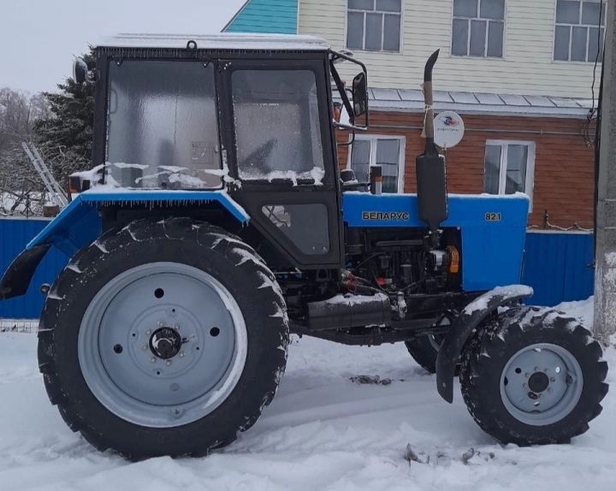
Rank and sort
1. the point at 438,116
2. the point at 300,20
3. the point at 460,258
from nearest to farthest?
the point at 460,258
the point at 438,116
the point at 300,20

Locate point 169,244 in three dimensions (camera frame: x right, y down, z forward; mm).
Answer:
(-735, -7, 2832)

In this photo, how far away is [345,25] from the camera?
10727 mm

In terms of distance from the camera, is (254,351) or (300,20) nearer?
(254,351)

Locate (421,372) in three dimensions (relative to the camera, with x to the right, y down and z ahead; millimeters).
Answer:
(1021, 1144, 4793)

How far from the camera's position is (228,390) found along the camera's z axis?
288 cm

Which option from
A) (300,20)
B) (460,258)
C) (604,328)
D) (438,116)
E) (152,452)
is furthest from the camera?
(300,20)

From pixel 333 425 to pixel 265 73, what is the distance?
223 centimetres

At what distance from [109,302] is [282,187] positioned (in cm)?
119

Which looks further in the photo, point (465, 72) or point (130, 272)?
point (465, 72)

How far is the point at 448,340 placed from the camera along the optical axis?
3.30 meters

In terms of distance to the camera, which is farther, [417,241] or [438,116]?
[438,116]

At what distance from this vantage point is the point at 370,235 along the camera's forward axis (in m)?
3.72

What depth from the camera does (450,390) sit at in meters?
3.23

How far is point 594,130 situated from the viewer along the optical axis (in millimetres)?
10812

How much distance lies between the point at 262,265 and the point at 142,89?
51.3 inches

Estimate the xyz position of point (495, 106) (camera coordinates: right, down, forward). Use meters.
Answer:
(3.69, -2.73, 10.47)

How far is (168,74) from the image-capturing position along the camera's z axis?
317 cm

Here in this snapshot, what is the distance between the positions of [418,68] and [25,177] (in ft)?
38.4

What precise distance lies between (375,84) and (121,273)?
9068 millimetres

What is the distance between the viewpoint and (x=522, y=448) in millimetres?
3082

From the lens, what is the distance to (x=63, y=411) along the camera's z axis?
2.79m

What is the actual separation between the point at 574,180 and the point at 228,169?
9825 millimetres
